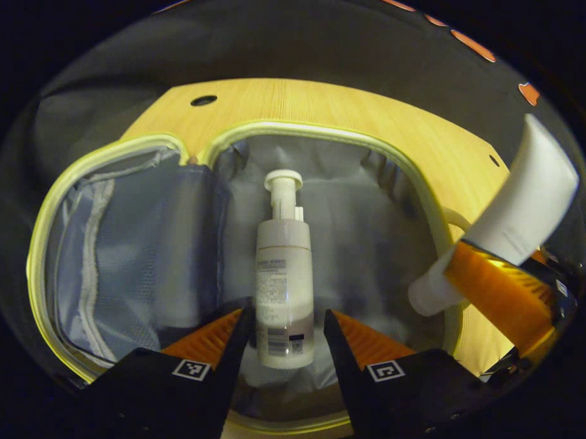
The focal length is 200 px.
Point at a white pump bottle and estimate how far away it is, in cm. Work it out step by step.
Pixel: (284, 267)
Edge pixels: (255, 269), (312, 269)
Size in the image = 312 - 255 = 57 px
Real size ~ 4.5 cm
Distance = focal length * real size / size in the image = 200 * 4.5 / 57 = 15.8 cm
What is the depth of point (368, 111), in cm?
36.1
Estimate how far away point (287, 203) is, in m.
0.183
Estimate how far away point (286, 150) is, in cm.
21.6
